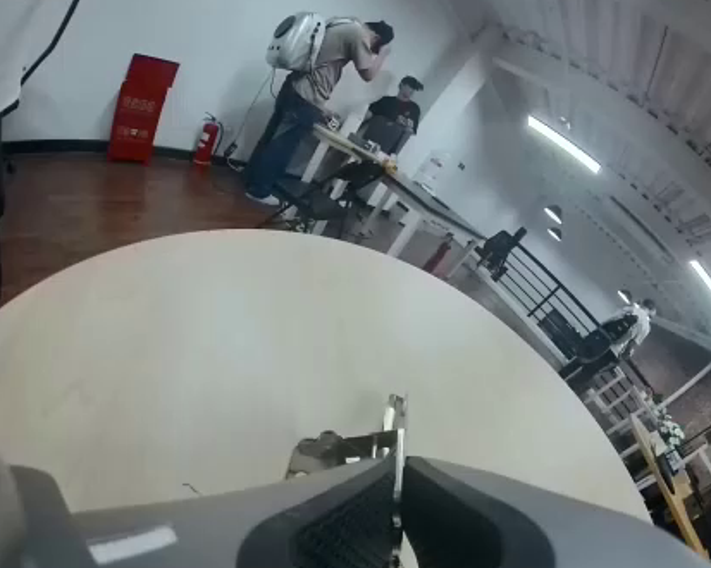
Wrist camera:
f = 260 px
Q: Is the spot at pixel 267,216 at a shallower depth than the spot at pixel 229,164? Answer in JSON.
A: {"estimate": true}
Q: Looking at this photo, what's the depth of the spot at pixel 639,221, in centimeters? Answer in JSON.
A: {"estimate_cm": 212}
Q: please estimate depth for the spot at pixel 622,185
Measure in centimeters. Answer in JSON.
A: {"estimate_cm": 214}
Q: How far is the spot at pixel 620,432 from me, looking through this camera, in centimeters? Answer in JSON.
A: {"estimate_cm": 188}
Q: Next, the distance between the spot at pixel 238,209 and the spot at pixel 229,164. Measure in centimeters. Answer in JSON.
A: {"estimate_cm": 74}
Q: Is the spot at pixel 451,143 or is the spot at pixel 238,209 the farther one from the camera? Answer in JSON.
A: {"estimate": "spot at pixel 451,143"}
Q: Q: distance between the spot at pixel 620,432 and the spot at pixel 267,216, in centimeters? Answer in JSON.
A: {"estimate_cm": 456}
